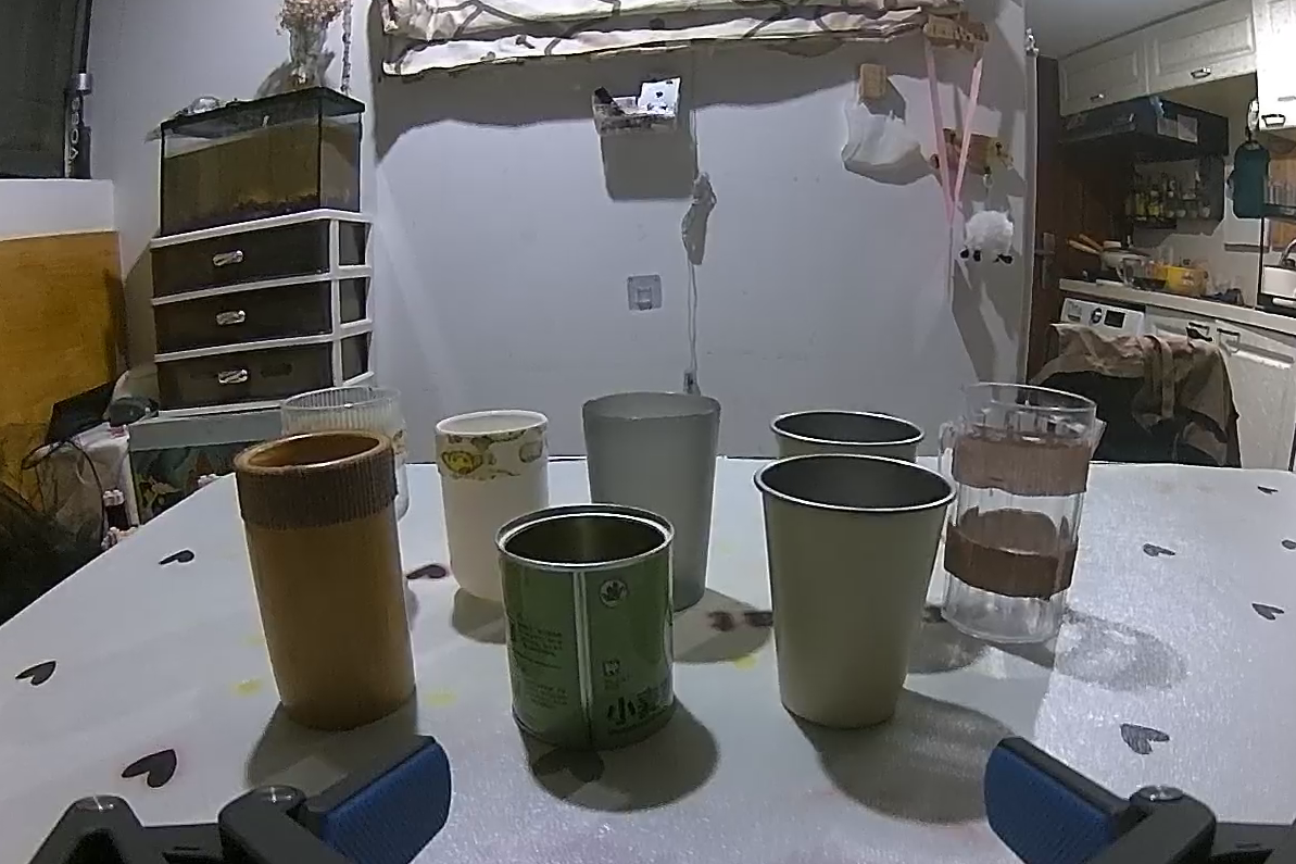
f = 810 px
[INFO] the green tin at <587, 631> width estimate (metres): 0.069
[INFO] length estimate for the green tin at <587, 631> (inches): 4.3
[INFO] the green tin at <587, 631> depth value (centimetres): 31.2
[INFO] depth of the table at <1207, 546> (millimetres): 564
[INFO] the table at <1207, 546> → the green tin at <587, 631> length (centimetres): 51.3
